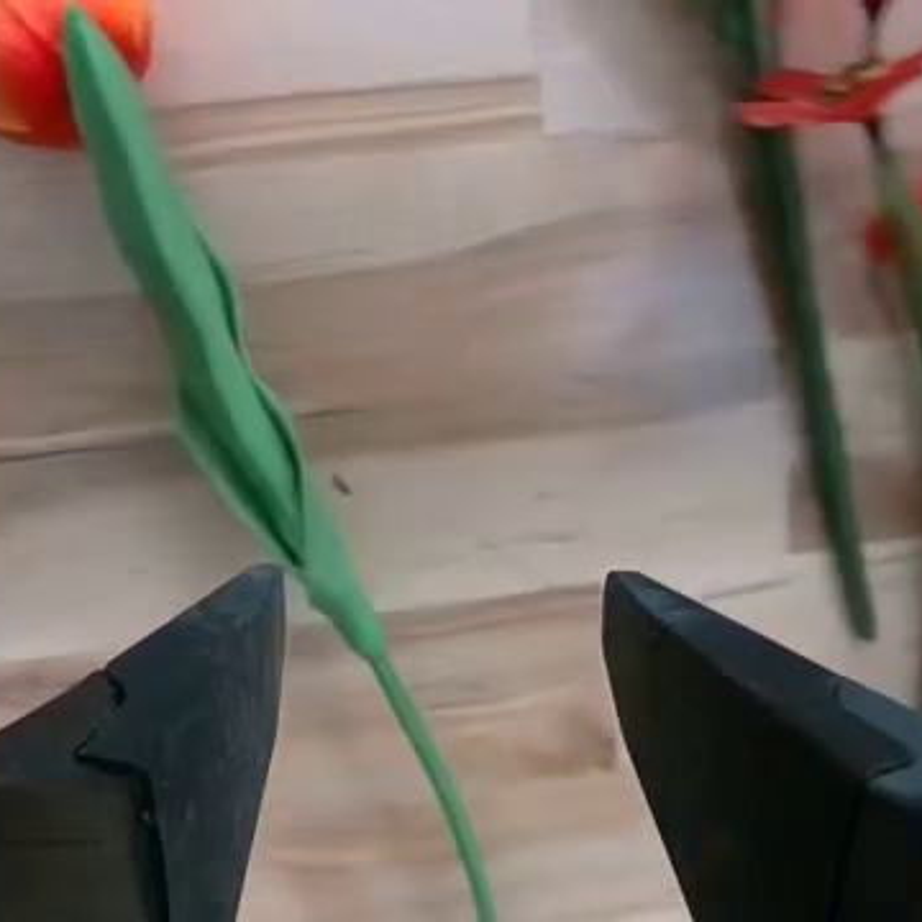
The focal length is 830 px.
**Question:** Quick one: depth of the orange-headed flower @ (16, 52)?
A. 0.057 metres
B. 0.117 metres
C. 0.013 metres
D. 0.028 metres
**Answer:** B. 0.117 metres

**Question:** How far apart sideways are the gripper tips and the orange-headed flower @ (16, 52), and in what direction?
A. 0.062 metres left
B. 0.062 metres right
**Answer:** A. 0.062 metres left

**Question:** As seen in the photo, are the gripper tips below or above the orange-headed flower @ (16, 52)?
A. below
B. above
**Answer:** A. below

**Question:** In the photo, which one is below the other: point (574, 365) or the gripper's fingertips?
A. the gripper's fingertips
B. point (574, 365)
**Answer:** A. the gripper's fingertips

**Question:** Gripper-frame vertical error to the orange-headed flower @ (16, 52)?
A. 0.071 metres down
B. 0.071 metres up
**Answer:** B. 0.071 metres up

